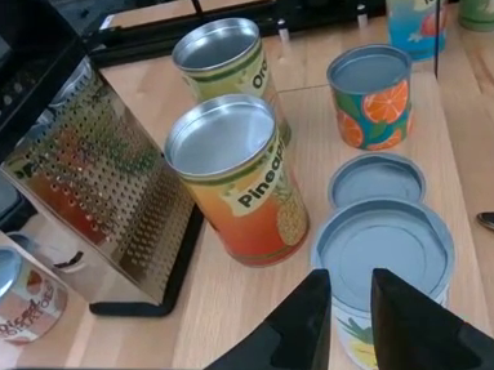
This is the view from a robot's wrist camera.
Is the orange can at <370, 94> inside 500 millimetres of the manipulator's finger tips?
Yep.
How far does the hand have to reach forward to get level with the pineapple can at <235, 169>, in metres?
Approx. 0.121 metres.
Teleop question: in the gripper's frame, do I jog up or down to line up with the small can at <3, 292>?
Down.
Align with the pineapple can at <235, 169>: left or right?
Left.
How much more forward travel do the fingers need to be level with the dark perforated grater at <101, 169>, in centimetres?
Approx. 18.3 centimetres.
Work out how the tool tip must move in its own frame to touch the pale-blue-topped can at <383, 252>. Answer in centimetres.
Right 2.5 centimetres, then down 3.0 centimetres, then forward 8.2 centimetres.
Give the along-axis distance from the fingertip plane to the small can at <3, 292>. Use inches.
Approx. 7.0 inches.
